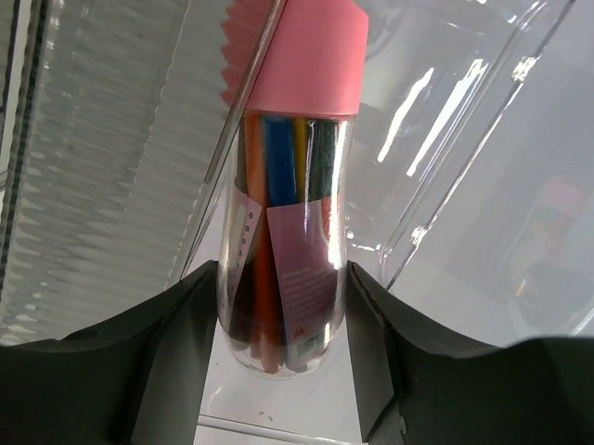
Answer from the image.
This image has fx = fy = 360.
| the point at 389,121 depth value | 25.4 centimeters |
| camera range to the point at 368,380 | 9.7 centimeters |
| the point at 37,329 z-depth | 11.7 centimeters |
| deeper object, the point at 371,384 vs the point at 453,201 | The point at 453,201 |
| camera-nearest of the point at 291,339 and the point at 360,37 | The point at 360,37 |
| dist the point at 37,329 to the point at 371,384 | 10.7 centimeters |
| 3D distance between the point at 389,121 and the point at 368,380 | 20.0 centimeters |
